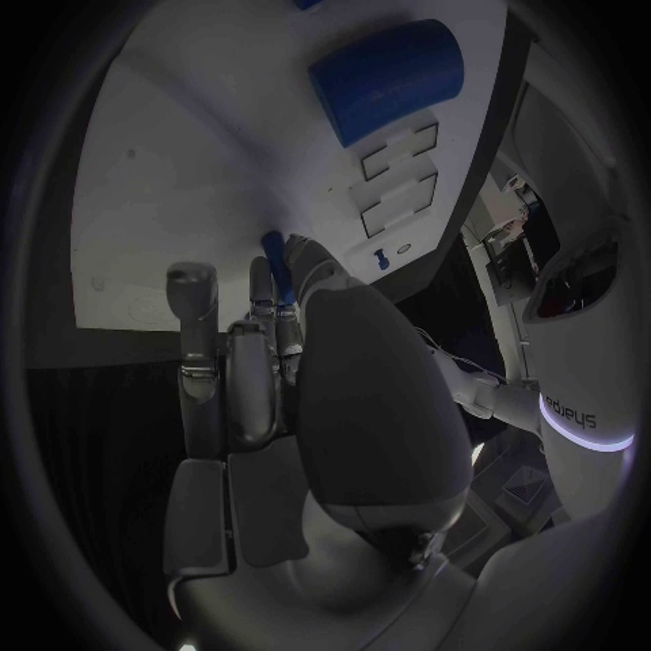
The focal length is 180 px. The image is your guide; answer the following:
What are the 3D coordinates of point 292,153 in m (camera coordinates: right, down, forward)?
(-0.017, -0.078, 0.086)

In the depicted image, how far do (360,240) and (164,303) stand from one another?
8.58 inches

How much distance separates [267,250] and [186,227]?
2.19 inches

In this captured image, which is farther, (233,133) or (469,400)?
(469,400)

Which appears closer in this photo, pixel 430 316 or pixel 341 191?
pixel 341 191

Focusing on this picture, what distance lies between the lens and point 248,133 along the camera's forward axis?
67 millimetres

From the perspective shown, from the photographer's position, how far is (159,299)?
0.445 feet

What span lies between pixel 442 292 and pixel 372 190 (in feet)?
4.537

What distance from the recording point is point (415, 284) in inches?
20.97

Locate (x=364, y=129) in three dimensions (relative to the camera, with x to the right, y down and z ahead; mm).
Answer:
(17, -62, 55)

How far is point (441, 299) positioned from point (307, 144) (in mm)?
1426

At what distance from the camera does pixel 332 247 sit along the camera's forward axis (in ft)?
0.621

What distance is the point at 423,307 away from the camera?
1243mm

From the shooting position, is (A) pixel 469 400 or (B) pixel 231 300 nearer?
(B) pixel 231 300

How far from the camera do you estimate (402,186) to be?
0.114 metres

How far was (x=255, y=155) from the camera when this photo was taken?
78 millimetres

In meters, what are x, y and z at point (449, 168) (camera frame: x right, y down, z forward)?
(0.123, -0.120, 0.125)

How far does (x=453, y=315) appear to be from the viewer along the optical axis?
1145 millimetres

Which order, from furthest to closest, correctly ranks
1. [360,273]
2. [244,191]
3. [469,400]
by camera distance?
[469,400] > [360,273] > [244,191]

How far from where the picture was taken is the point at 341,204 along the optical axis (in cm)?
13.7

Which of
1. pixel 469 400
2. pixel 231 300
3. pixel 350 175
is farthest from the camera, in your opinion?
pixel 469 400

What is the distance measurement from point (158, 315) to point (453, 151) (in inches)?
12.65

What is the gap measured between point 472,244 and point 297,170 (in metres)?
1.670
